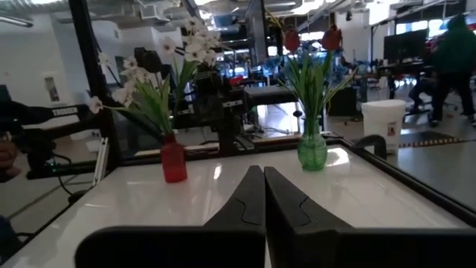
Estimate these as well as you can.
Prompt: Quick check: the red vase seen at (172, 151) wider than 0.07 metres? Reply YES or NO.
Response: NO

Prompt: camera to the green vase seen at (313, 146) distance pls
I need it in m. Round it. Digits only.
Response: 0.59

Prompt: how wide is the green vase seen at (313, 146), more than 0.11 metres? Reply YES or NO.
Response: NO

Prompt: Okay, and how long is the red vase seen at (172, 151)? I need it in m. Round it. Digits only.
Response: 0.12

